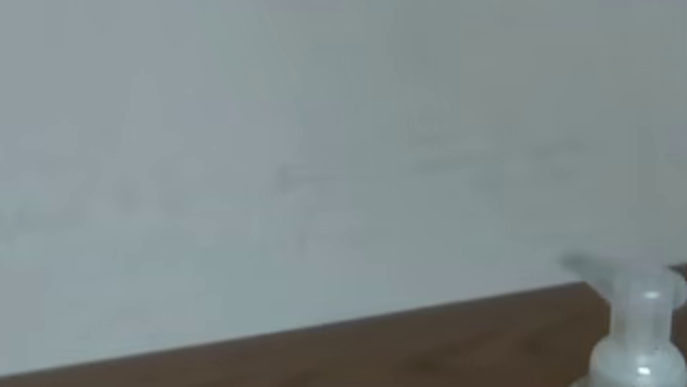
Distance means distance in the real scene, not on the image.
> How far off is the point at (422, 314) from the point at (193, 1)? Use a full sentence.
A straight line from the point at (193, 1) to the point at (422, 314) would be 0.347 m long.
> Camera distance of the point at (193, 1)? Use a full sentence.
Measured from the camera, the point at (193, 1) is 0.573 m away.
> Does the point at (569, 225) lie beyond 1.1 m of the camera? Return a boolean.
false
> Can you measure the point at (104, 9) to the point at (569, 225)? Use a full sentence.
The distance of the point at (104, 9) from the point at (569, 225) is about 0.463 m.
